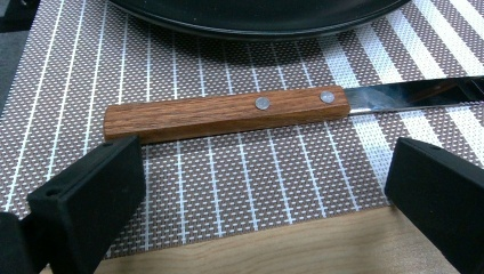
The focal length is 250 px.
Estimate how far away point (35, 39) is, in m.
0.13
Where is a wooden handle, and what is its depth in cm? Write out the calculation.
Position in the image: (163, 121)
Edge pixels: (104, 126), (348, 104)
Size in pixels = sqrt((348 - 104)^2 + (126 - 104)^2) = 245 px
True size: about 9.6 cm
Depth = focal length * true size / size in pixels = 250 * 9.6 / 245 = 9.8 cm
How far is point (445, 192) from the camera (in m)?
0.06
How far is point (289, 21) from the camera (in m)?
0.12
